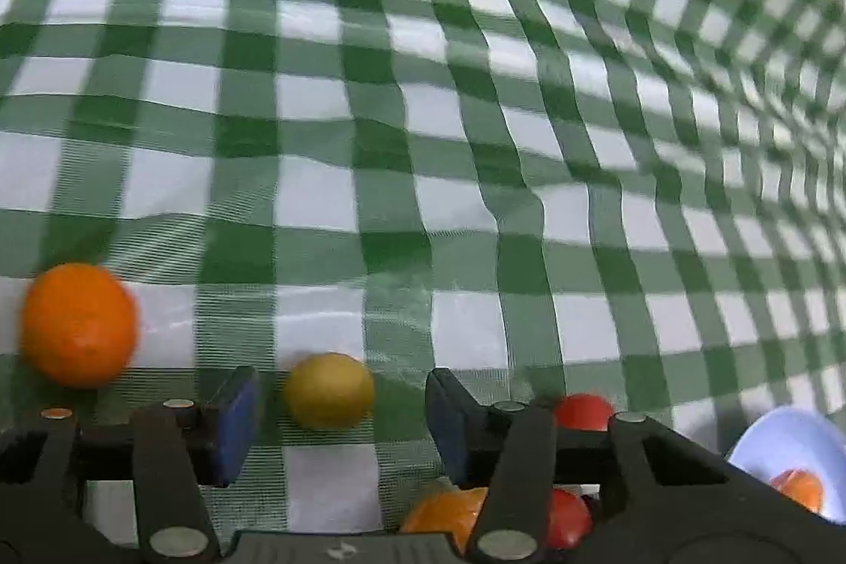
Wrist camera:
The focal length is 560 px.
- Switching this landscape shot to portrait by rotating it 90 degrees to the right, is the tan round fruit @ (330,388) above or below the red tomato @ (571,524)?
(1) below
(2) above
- (2) above
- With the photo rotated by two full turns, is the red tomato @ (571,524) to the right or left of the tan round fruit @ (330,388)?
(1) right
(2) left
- (1) right
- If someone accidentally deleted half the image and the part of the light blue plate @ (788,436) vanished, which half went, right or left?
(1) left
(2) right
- (2) right
